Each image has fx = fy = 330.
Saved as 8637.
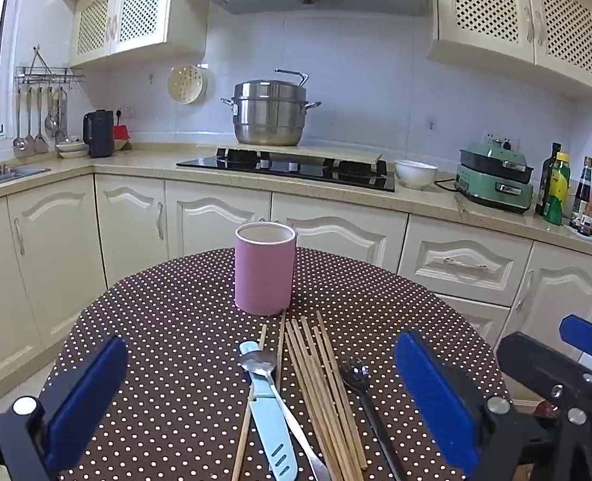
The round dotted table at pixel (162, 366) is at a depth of thirty-two centimetres.
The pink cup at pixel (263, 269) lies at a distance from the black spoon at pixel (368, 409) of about twenty-two centimetres.
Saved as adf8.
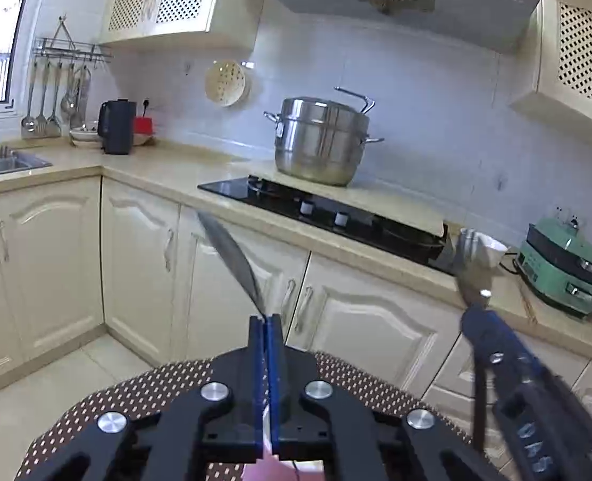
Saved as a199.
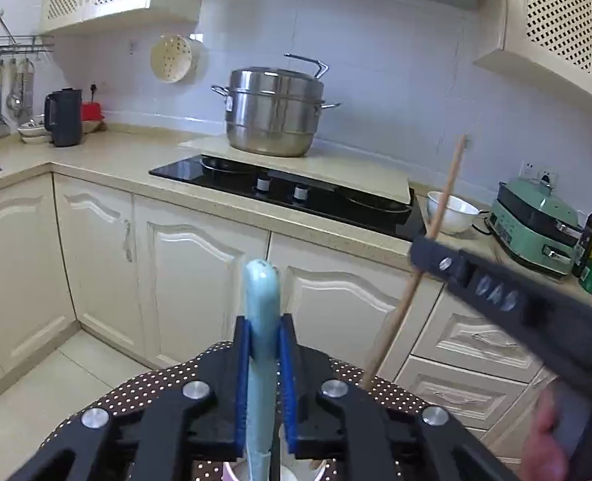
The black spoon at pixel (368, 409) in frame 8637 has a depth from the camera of twenty-nine centimetres.
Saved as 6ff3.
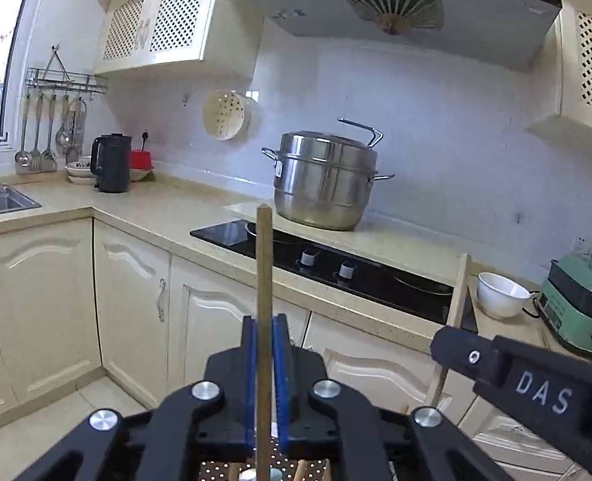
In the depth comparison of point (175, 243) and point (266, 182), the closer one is point (175, 243).
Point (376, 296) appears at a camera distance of seventy centimetres.
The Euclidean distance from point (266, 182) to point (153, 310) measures sixty-eight centimetres.
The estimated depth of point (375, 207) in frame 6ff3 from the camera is one hundred fifteen centimetres.
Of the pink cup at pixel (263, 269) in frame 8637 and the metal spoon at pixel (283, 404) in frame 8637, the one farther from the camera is the pink cup.
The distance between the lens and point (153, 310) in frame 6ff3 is ninety-one centimetres.
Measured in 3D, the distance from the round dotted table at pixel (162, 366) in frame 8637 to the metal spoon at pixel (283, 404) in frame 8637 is fourteen centimetres.
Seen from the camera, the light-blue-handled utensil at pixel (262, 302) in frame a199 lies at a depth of eleven centimetres.
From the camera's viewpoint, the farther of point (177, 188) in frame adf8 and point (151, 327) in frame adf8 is point (151, 327) in frame adf8.
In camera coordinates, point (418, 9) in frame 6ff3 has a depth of seventy-two centimetres.
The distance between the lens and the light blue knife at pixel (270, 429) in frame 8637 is twenty-five centimetres.
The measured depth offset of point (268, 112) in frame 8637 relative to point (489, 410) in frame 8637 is one hundred four centimetres.
